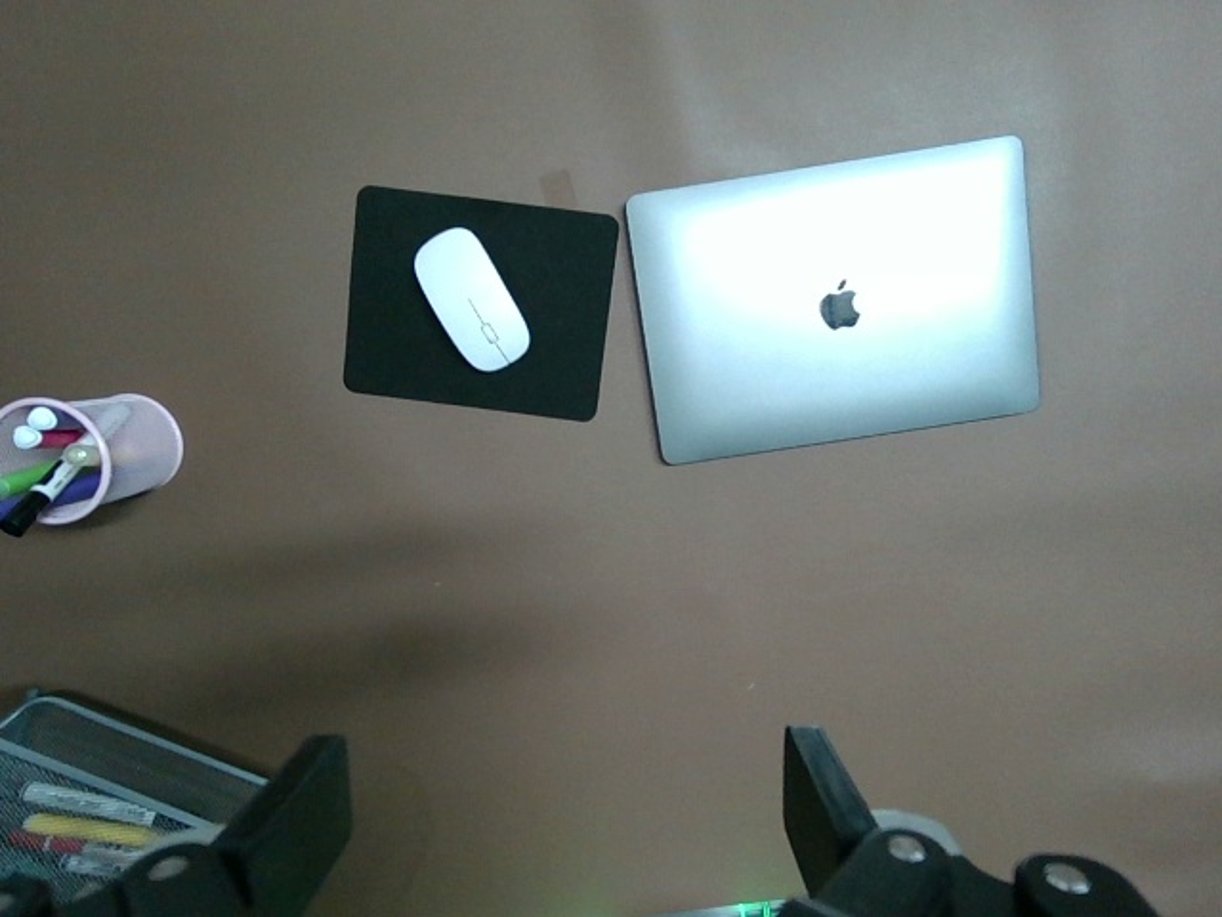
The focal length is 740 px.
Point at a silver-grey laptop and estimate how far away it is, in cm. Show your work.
Position in the image: (842, 300)
Edges: (644, 329), (1030, 272)
Span in pixels = √((1030 - 644)² + (329 - 272)²) = 390 px
Actual span ≈ 30.2 cm
Depth = focal length × actual span / span in pixels = 740 × 30.2 / 390 = 57.3 cm
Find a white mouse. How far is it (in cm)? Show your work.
Position in the image: (468, 297)
Edges: (435, 238), (507, 366)
Span in pixels = √((507 - 435)² + (366 - 238)²) = 147 px
Actual span ≈ 11.2 cm
Depth = focal length × actual span / span in pixels = 740 × 11.2 / 147 = 56.4 cm
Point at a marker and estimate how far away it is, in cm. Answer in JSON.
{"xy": [27, 438], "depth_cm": 48.1}
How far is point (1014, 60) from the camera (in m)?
0.551
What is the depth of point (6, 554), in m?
0.629
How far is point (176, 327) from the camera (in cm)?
59.6
